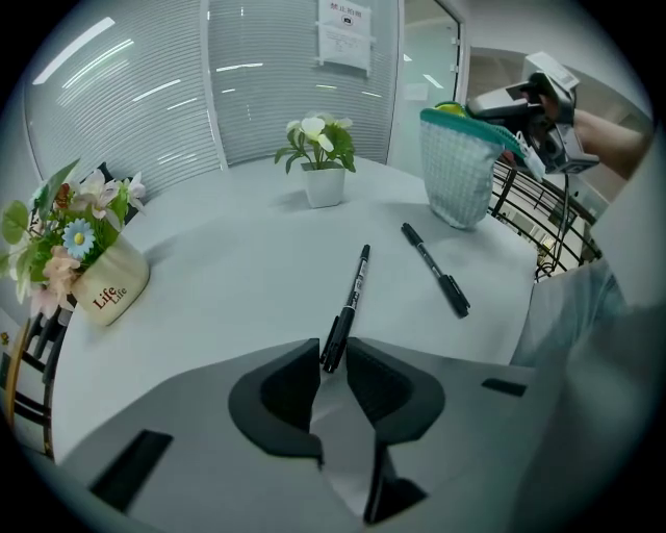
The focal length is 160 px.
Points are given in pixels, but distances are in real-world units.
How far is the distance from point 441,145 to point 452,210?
0.376 ft

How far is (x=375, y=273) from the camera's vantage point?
167 millimetres

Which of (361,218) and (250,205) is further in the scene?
(250,205)

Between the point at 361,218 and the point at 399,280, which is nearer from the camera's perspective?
the point at 399,280

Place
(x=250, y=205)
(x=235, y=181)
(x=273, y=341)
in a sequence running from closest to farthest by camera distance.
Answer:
(x=273, y=341) < (x=250, y=205) < (x=235, y=181)

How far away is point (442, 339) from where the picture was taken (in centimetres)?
11.2

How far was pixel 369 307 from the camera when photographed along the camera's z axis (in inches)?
5.46

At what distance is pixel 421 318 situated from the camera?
129mm

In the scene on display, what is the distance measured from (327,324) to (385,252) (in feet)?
0.38

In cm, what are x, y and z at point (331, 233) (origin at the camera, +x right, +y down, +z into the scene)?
(0.0, -4.1, 21.8)

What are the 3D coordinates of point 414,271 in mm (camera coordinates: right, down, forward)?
(96, 10, 169)

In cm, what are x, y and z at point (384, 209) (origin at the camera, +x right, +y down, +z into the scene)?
(9.7, -9.7, 27.1)

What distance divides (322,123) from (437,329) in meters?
0.29

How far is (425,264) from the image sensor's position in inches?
6.91

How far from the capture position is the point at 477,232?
0.23m

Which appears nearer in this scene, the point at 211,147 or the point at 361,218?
the point at 361,218

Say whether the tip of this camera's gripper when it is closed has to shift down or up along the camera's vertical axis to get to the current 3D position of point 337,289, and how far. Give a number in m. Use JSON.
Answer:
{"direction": "up", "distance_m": 0.027}

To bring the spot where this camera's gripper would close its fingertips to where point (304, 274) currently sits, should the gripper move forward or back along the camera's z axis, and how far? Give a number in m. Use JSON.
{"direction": "forward", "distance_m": 0.056}

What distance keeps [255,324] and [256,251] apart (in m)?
0.10

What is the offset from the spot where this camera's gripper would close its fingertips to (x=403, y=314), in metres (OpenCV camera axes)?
(0.057, -0.006, 0.022)

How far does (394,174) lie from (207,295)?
0.56 meters

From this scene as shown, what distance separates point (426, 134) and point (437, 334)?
24.7cm

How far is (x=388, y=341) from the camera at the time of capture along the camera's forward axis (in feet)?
0.38

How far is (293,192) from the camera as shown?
32.9 cm

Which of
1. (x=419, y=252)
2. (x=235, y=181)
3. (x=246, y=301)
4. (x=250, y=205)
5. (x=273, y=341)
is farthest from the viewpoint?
(x=235, y=181)

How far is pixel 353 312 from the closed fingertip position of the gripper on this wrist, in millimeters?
25

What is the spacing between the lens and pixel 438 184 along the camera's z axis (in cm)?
20.6
